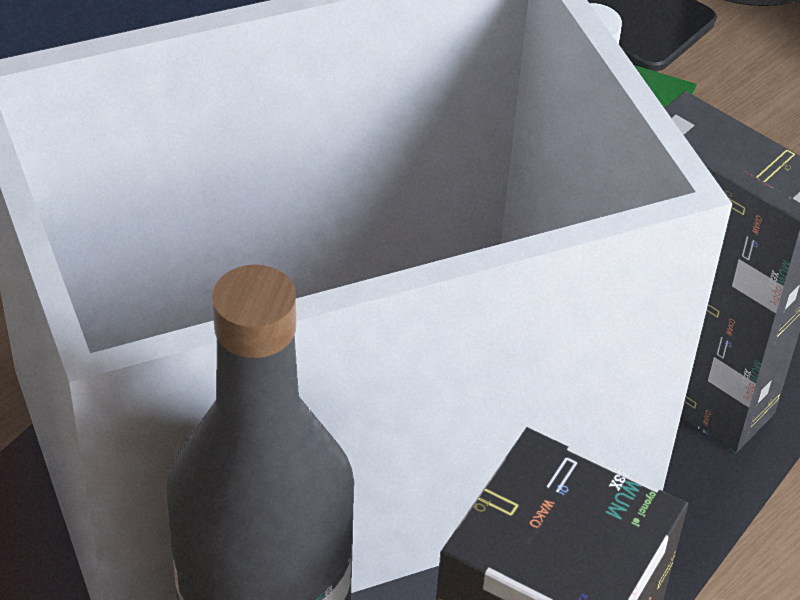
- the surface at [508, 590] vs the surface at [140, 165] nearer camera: the surface at [508, 590]
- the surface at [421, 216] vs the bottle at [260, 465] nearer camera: the bottle at [260, 465]
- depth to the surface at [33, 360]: 88 centimeters
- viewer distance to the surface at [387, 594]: 93 centimeters
